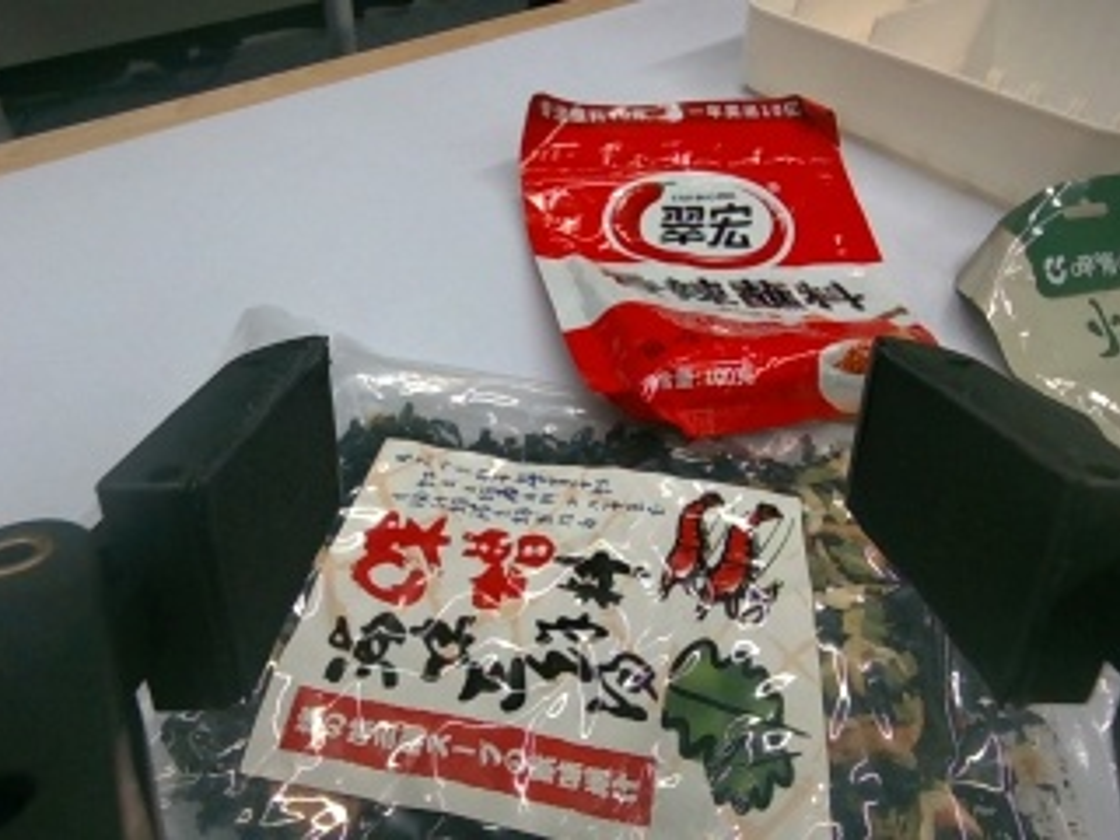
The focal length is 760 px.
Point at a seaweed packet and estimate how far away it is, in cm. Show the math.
Location: (705, 253)
Endpoints: (540, 266), (880, 266)
Size in the image = 880 - 540 = 340 px
Actual size ≈ 15.2 cm
Distance from the camera = focal length · actual size / size in the image = 760 · 15.2 / 340 = 34.0 cm
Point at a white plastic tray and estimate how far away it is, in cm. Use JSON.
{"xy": [911, 78], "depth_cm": 37.9}
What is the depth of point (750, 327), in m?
0.26
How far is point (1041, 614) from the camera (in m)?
0.08
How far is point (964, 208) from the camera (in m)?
0.38
